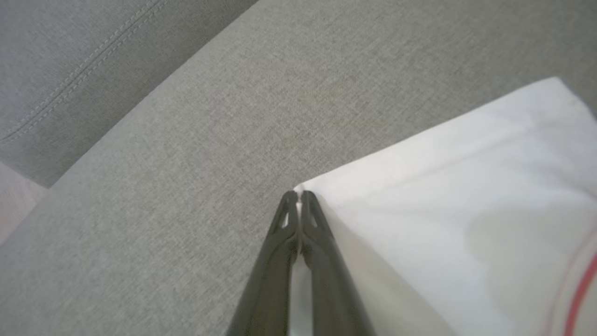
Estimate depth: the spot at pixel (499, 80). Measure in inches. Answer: About 3.8 in.
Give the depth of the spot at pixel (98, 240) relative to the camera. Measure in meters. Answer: About 0.117 m.
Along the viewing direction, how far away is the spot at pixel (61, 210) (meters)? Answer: About 0.135 m.
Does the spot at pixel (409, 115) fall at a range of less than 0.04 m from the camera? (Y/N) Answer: N.
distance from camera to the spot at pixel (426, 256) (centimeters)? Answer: About 8.3 cm.
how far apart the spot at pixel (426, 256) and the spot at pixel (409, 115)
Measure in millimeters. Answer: About 60 mm.
